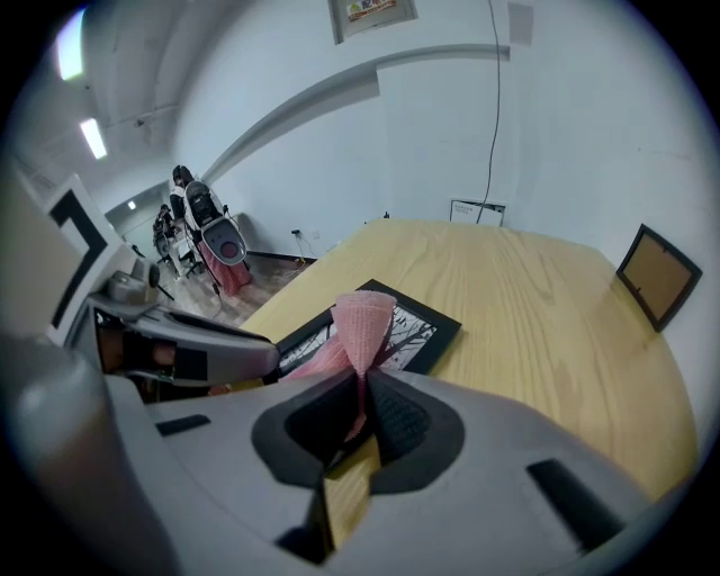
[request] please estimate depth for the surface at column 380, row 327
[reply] Approx. 0.111 m
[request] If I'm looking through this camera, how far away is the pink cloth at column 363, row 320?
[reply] Approx. 0.109 m
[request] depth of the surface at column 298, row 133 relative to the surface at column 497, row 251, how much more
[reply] Approx. 0.755 m
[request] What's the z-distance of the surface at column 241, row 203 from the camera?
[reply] Approx. 1.834 m
